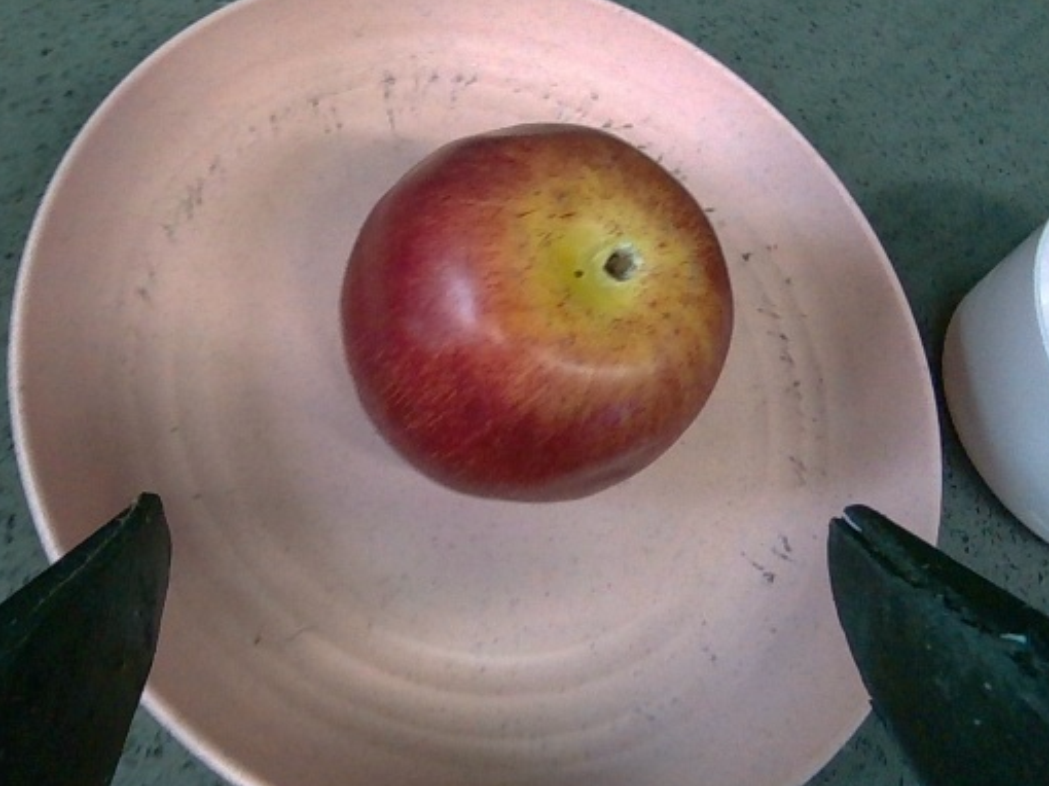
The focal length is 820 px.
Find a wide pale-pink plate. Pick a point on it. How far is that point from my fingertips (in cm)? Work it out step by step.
Where the fingertips would meet: pixel (488, 530), depth: about 10.2 cm
Wide pale-pink plate: pixel (214, 387), depth: about 19.1 cm
Forward = object depth - fingertip depth = 19.1 - 10.2 = 8.9 cm
Right of the fingertips: about -5.6 cm
Down from the fingertips: about -1.4 cm
Straight-line distance = sqrt(forward^2 + right^2 + down^2) = sqrt(8.9^2 + (-5.6)^2 + (-1.4)^2) = 10.6 cm
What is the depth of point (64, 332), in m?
0.173
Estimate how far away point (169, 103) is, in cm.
20.0
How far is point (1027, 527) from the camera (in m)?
0.237
